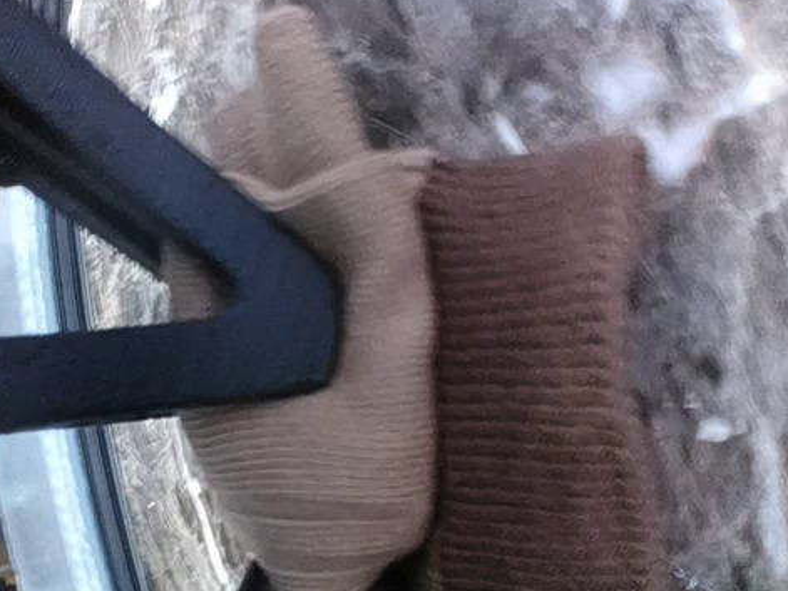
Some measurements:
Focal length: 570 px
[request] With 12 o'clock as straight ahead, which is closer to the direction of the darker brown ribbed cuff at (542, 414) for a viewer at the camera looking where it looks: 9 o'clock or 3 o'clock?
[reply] 3 o'clock
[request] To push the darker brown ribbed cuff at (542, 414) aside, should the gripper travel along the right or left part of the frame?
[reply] right
